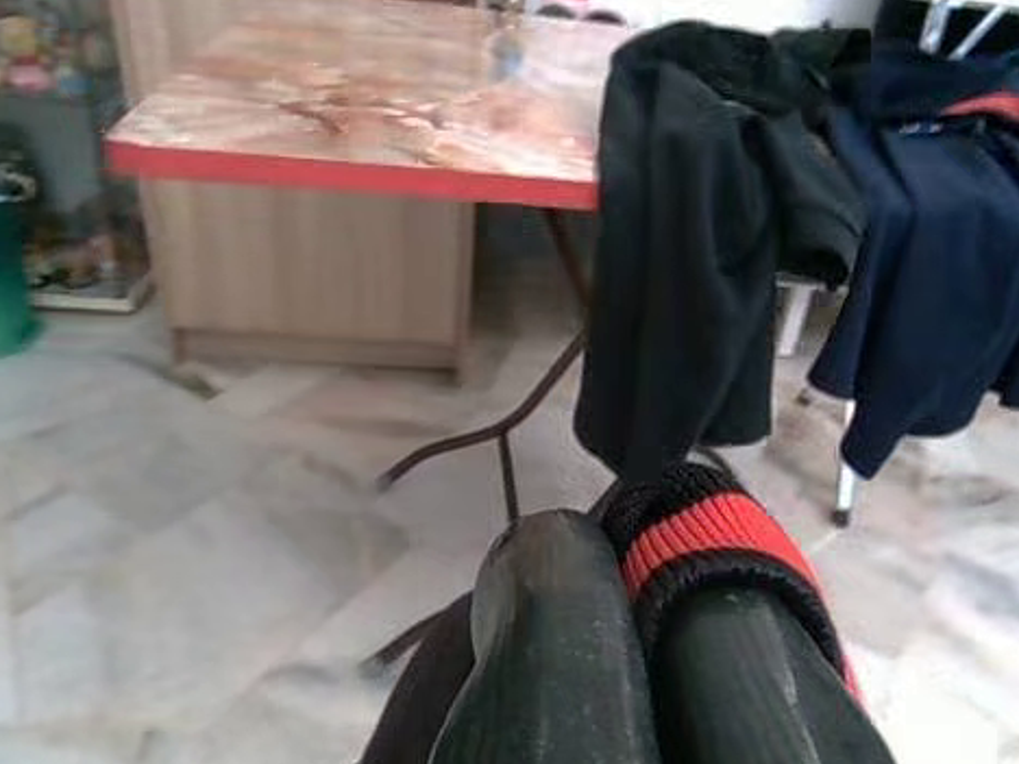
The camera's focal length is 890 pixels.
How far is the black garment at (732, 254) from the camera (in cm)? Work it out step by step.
True size ≈ 16.2 cm
Edges: (600, 243), (849, 264)
Size in the image = √((849 - 600)² + (264 - 243)²) = 250 px
Depth = focal length × true size / size in the image = 890 × 16.2 / 250 = 57.7 cm
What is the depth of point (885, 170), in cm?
69.5
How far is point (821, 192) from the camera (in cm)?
56.8
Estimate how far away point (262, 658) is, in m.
1.14
